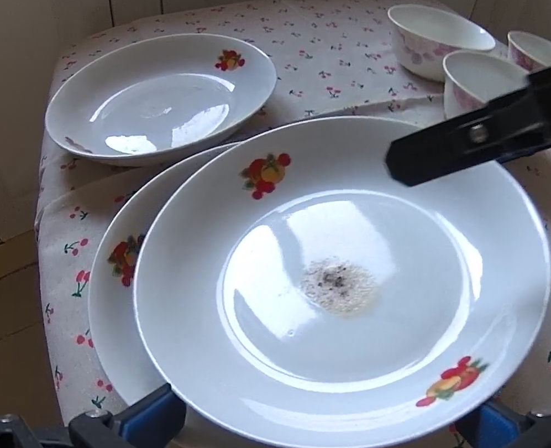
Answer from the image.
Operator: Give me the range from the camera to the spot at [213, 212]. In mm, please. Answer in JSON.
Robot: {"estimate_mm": 202}
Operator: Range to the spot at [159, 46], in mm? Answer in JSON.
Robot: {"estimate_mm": 346}
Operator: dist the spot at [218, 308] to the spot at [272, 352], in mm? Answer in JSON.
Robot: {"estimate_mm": 33}
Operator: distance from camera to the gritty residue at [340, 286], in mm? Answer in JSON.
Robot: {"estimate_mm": 184}
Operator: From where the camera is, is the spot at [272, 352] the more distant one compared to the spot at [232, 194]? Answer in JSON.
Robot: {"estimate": false}
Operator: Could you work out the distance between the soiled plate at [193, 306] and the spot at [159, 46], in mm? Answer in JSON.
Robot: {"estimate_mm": 274}
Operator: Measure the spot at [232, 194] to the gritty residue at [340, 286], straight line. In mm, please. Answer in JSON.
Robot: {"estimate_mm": 70}
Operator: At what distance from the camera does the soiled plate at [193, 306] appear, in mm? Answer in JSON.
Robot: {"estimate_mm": 176}
